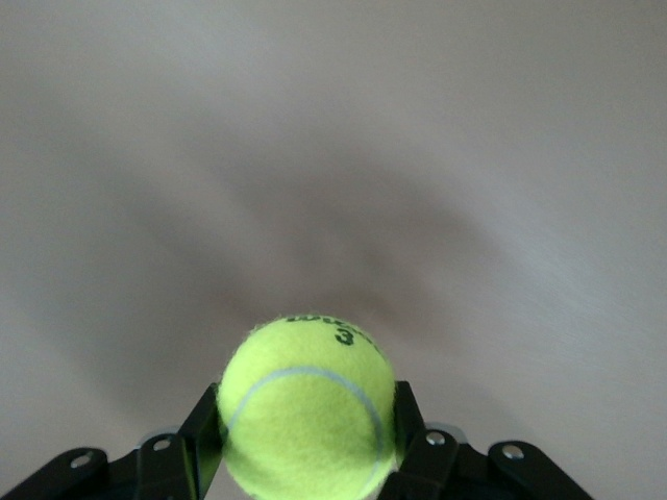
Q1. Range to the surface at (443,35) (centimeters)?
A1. 21.2 cm

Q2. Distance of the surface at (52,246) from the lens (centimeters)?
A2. 27.5 cm

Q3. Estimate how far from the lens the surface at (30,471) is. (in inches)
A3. 11.2 in

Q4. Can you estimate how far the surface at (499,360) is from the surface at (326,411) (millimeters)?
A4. 131 mm

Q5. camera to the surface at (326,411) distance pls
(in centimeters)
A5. 11.5 cm

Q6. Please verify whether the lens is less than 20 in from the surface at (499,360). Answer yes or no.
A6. yes

